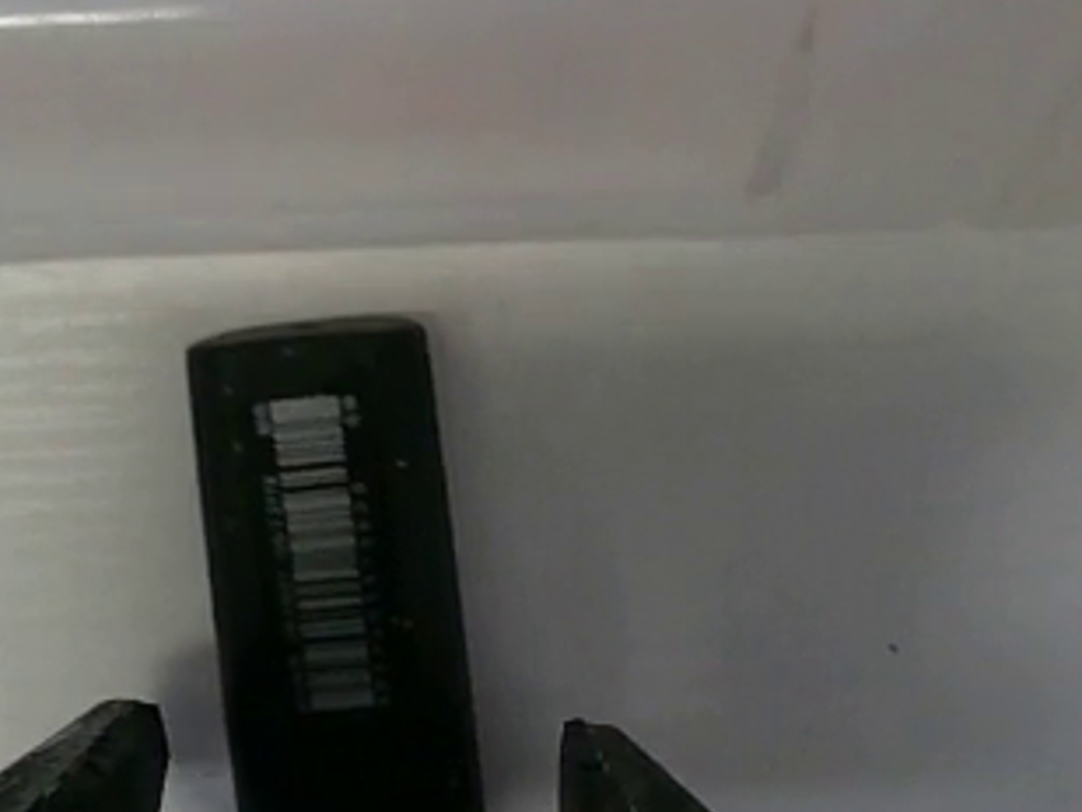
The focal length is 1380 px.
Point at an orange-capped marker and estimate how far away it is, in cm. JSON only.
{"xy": [316, 418], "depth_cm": 13.2}
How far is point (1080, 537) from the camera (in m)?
0.15
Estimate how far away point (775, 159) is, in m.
0.13
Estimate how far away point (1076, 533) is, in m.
0.15
